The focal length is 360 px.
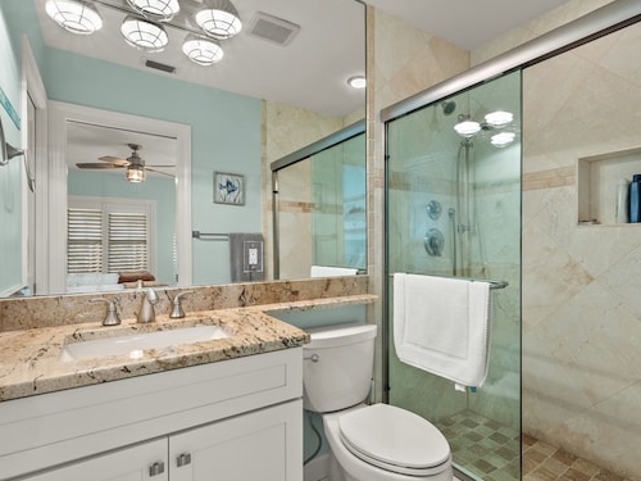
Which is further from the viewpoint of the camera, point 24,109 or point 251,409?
point 24,109

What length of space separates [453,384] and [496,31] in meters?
2.13

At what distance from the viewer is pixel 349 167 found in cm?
195

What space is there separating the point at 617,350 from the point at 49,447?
230 centimetres

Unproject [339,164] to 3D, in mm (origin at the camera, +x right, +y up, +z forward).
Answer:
(105, 401, 1927)

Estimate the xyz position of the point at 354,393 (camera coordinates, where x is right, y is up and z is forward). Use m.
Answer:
(0.16, -0.69, 1.60)

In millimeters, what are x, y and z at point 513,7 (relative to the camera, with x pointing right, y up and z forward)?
(1089, 1310, 1994)

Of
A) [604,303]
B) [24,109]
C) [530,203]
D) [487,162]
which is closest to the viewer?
[24,109]

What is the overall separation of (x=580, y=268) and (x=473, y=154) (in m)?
0.95

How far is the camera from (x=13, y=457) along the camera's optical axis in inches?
30.8

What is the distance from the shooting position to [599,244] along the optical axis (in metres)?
1.80

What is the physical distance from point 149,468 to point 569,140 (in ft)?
7.74

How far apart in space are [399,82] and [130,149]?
147 cm

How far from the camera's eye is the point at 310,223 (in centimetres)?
180

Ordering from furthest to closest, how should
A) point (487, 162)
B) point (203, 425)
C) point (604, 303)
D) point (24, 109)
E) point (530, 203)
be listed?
point (530, 203) > point (604, 303) > point (487, 162) > point (24, 109) > point (203, 425)

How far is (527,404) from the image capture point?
2075 mm

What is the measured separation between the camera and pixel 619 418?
5.58 ft

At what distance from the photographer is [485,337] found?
53.9 inches

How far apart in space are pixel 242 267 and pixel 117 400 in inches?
31.0

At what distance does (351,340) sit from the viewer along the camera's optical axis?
1.57 meters

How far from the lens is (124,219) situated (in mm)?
1376

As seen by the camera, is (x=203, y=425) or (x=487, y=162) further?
(x=487, y=162)

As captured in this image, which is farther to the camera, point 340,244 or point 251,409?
point 340,244
